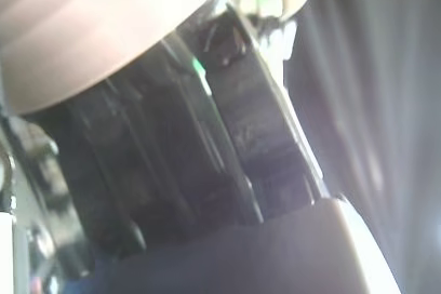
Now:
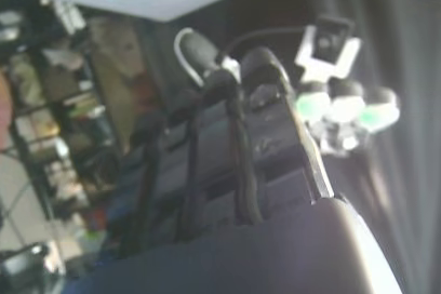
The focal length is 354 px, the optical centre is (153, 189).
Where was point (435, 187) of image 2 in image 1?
[405, 163]
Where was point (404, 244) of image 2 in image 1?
[379, 218]
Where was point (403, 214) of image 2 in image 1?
[377, 189]
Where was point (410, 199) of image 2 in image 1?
[382, 175]
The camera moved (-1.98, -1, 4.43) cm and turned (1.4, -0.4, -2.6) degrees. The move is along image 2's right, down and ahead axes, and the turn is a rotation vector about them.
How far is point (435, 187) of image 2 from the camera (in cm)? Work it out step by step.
In image 1: (405, 163)
Lens distortion: small
Without the rotation = (405, 163) rotated by (-1.4, 0.4, 2.6) degrees = (409, 183)
Disparity in x = 409 - 435 = -26 px
Pixels from centre = 409 - 153 = 256 px
Depth = (focal length * move right - pixels from centre * move ahead) / disparity = (354 * (-1.98) - 256 * 4.43) / (-26) = (-700.92 - 1134.08) / (-26) = -1835 / (-26) = 70.6 cm
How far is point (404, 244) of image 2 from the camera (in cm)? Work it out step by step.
In image 1: (379, 218)
Lens distortion: small
Without the rotation = (379, 218) rotated by (-1.4, 0.4, 2.6) degrees = (381, 237)
Disparity in x = 381 - 404 = -23 px
Pixels from centre = 381 - 153 = 228 px
Depth = (focal length * move right - pixels from centre * move ahead) / disparity = (354 * (-1.98) - 228 * 4.43) / (-23) = (-700.92 - 1010.04) / (-23) = -1710.96 / (-23) = 74.4 cm
